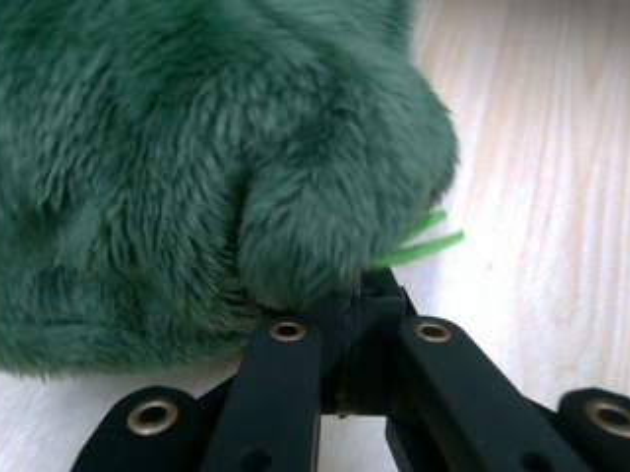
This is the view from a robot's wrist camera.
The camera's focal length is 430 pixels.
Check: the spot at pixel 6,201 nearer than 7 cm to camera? No.
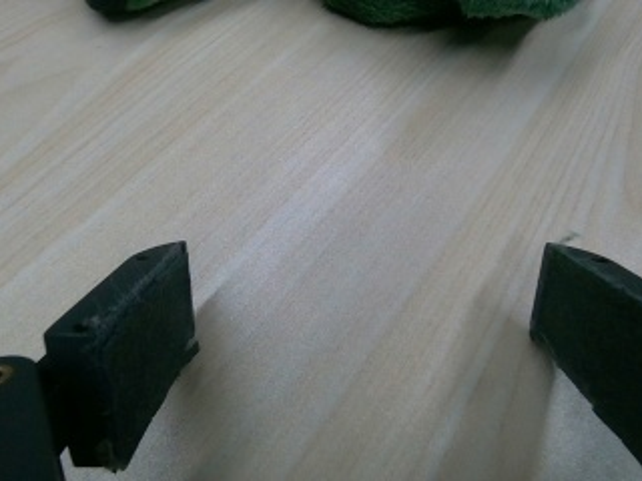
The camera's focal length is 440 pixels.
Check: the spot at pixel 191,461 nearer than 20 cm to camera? Yes.
